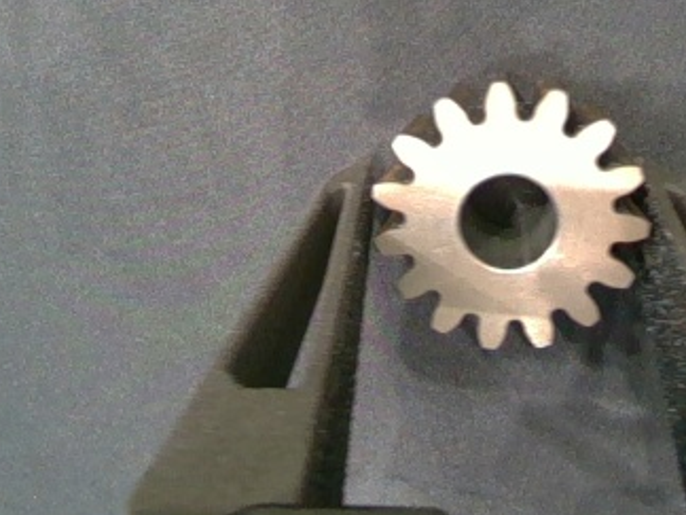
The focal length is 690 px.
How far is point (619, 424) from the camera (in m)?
0.139
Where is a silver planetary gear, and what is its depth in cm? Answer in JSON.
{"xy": [509, 232], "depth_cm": 12.3}
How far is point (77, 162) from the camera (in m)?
0.133
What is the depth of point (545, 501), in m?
0.145
